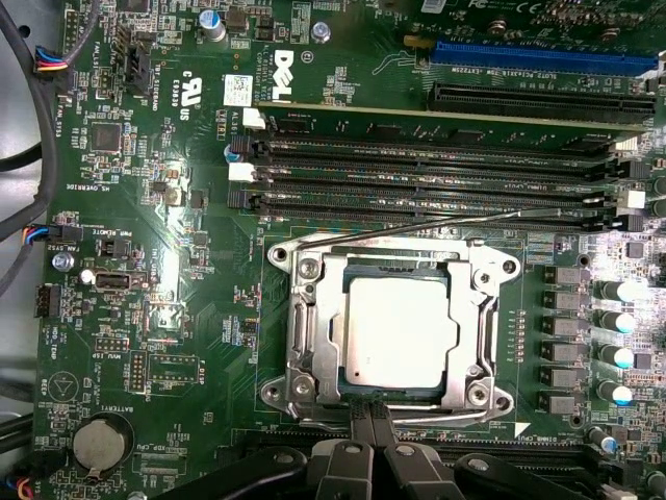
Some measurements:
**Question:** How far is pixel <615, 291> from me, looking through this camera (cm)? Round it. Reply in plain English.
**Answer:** Judging by eye, pixel <615, 291> is 16 centimetres from the camera.

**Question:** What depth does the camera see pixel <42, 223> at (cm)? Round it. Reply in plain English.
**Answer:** In camera coordinates, pixel <42, 223> has a depth of 17 centimetres.

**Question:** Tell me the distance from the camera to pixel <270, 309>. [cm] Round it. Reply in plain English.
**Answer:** The z-distance from the camera to pixel <270, 309> is 17 centimetres.

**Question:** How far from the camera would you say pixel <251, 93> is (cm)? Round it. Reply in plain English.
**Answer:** The range from the camera to pixel <251, 93> is 17 centimetres.

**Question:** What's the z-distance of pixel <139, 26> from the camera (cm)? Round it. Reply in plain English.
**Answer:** In camera coordinates, pixel <139, 26> has a depth of 17 centimetres.

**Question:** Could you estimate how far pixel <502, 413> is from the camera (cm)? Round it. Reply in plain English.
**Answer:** The camera is separated from pixel <502, 413> by 17 centimetres.

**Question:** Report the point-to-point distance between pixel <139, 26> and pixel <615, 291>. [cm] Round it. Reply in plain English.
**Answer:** distance from pixel <139, 26> to pixel <615, 291> is roughly 22 centimetres

